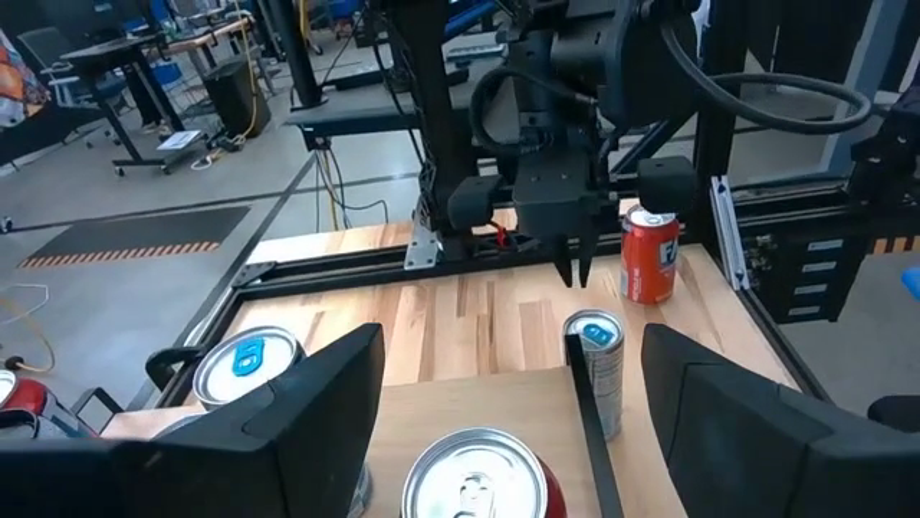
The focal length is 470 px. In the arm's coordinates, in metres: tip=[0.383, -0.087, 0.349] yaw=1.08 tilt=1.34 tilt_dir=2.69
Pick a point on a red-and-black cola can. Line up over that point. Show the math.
Red-and-black cola can: at (26, 396)
Going straight down, the gripper lands: below the picture
Offset right in the picture ≈ -0.283 m
Offset up in the picture ≈ 0.101 m
Picture right, in the arm's axes = (cos(yaw), sin(yaw)) = (cos(1.08), sin(1.08)) = (0.471, 0.882)
Picture up, in the arm's axes = (-sin(yaw), cos(yaw)) = (-0.882, 0.471)
Move = offset right × picture right + offset up × picture up = -0.283 × (0.471, 0.882) + 0.101 × (-0.882, 0.471) = (-0.222, -0.202) m
Goal = tip + move = (0.383, -0.087) + (-0.222, -0.202) = (0.161, -0.289) m
Length of the move = √((-0.222)² + (-0.202)²) = 0.300 m
Lined up before the move (within 0.02 m)? 0.300 ≥ 0.02, so no
